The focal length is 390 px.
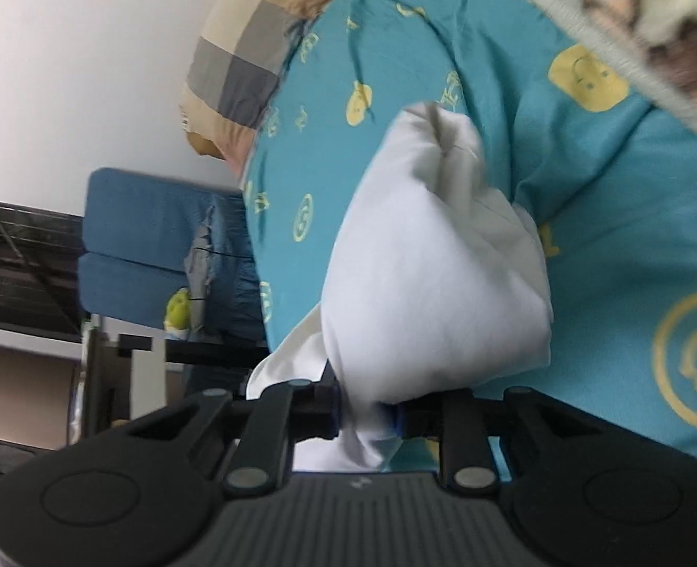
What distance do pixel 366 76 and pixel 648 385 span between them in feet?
1.684

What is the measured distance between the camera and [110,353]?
2.909 ft

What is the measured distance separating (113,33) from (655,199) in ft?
4.653

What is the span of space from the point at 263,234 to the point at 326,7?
54.6 cm

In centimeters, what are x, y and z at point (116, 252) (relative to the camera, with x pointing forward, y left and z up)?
(136.6, 94.0, 12.0)

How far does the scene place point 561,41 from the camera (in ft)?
0.785

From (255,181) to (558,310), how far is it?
777 millimetres

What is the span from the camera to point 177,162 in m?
1.305

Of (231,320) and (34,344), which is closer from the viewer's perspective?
(231,320)

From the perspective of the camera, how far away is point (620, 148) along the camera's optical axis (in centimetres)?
19.7

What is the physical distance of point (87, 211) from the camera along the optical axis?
125.5 centimetres

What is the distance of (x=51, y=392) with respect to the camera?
5.211ft

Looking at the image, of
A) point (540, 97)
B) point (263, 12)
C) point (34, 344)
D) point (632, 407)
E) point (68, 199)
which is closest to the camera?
point (632, 407)

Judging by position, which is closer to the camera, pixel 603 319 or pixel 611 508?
pixel 611 508

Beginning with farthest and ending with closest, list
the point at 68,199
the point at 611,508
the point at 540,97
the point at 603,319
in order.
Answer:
the point at 68,199 → the point at 540,97 → the point at 603,319 → the point at 611,508

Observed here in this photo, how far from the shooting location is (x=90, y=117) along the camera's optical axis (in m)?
1.064

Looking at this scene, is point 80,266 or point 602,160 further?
point 80,266

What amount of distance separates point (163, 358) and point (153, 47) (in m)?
0.976

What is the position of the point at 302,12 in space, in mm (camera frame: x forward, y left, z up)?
(760, 116, 646)

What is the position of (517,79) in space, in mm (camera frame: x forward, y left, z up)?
(280, -146, 176)

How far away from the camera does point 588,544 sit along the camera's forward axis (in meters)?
0.038

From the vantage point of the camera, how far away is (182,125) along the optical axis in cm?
120.9

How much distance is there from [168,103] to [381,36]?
96.8cm
